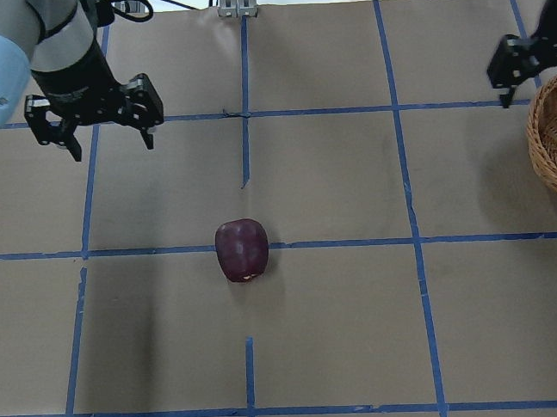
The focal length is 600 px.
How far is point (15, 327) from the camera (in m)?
0.857
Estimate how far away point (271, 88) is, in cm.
100.0
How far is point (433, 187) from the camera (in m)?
0.910
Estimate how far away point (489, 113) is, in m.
0.953
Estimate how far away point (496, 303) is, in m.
0.829
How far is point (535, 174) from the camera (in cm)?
90.4
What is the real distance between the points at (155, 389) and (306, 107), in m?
0.510
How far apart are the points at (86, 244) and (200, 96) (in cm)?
31.5
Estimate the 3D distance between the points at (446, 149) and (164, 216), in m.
0.450
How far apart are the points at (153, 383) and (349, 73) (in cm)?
59.6
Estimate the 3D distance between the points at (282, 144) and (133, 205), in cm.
25.4
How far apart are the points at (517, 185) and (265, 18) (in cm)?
50.9
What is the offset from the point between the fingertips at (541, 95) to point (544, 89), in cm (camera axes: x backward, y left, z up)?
-14.3, -7.8, 4.6
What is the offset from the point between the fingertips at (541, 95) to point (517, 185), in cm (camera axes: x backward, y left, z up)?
-15.4, -4.4, -9.4
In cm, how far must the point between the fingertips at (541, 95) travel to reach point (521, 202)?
19.4
